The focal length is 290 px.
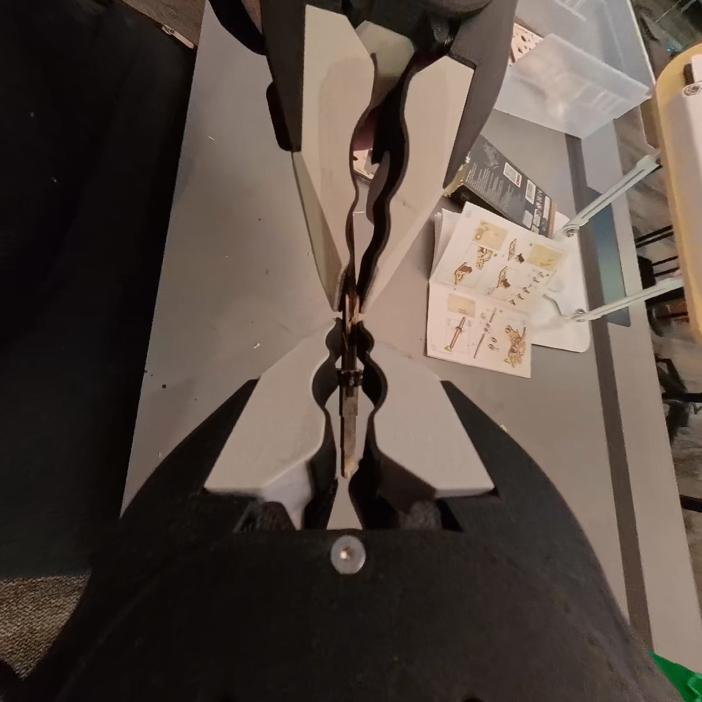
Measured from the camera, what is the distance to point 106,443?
0.679ft

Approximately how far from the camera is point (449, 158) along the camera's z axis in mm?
121

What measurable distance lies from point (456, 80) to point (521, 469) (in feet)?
0.45

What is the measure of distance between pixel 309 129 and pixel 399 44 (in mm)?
53

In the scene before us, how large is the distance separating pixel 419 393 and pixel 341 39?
121 millimetres

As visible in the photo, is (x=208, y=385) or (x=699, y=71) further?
(x=699, y=71)

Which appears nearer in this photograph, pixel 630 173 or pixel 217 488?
pixel 217 488

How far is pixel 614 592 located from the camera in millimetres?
378

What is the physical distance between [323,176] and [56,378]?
0.22 m

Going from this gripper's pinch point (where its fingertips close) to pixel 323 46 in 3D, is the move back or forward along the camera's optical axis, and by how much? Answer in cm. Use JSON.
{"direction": "back", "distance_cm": 5.4}

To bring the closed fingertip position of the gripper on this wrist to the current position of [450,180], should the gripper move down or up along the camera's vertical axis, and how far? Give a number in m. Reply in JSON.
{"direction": "up", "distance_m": 0.057}

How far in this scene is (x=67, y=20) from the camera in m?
0.23

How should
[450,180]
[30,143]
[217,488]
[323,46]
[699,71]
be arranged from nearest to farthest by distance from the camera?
[217,488]
[323,46]
[450,180]
[30,143]
[699,71]

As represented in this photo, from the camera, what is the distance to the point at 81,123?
22.1 cm

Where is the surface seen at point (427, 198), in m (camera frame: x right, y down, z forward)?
(0.032, -0.064, 0.124)

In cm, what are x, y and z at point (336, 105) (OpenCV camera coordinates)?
(-0.5, -8.8, 10.5)

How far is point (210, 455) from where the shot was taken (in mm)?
70

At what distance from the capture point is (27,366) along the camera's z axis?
0.623ft

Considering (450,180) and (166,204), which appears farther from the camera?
(166,204)

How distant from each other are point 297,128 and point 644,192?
337.4cm

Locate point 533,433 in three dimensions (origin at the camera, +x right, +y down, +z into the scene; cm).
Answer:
(22.9, 10.3, 36.8)

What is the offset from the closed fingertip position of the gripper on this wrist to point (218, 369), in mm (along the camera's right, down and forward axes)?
(-106, 30, 82)

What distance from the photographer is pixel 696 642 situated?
431 millimetres

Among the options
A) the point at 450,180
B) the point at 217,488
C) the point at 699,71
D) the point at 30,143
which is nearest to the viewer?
the point at 217,488

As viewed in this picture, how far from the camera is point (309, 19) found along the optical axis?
0.10m

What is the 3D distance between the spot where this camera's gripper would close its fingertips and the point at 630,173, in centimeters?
42.3

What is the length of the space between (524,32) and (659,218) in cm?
284.0
